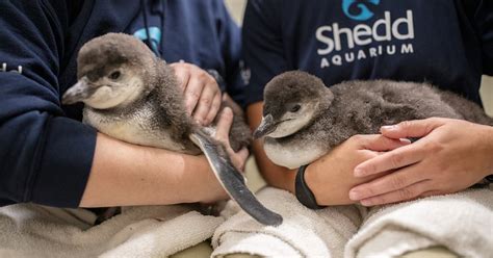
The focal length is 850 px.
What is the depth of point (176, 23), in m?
1.221
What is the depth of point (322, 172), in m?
1.071
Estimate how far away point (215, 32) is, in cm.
128.4
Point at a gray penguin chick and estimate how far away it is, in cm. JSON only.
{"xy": [154, 110], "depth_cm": 104.9}
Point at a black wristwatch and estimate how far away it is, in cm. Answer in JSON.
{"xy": [305, 190], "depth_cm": 108.2}
